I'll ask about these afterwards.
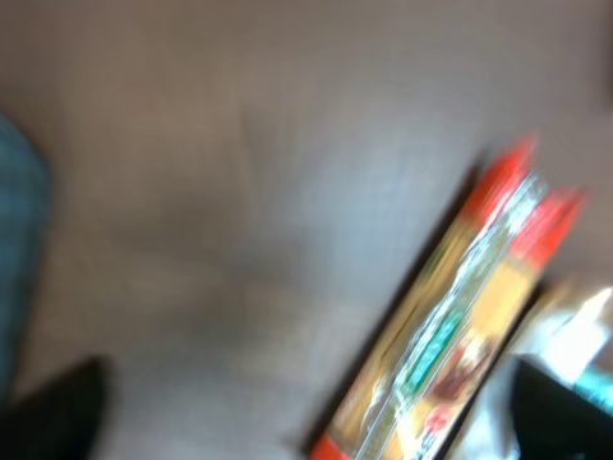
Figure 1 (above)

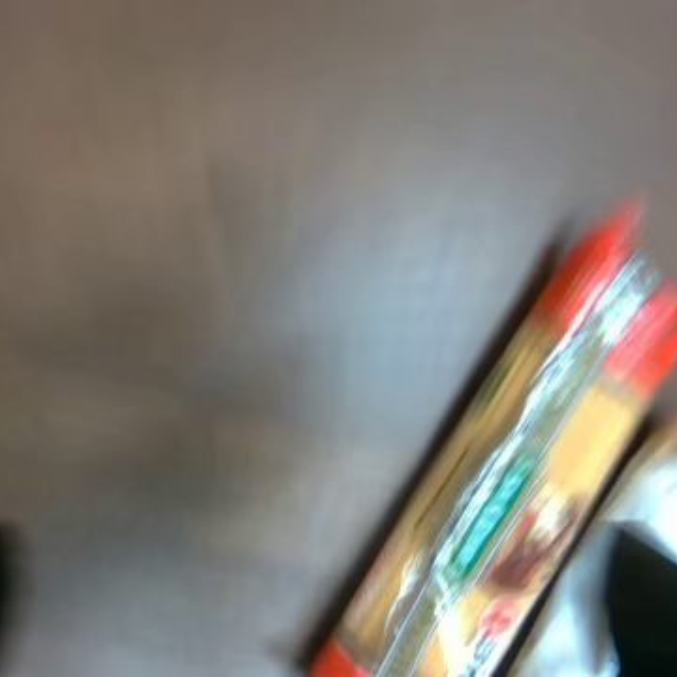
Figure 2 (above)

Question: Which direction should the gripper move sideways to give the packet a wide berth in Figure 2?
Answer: left

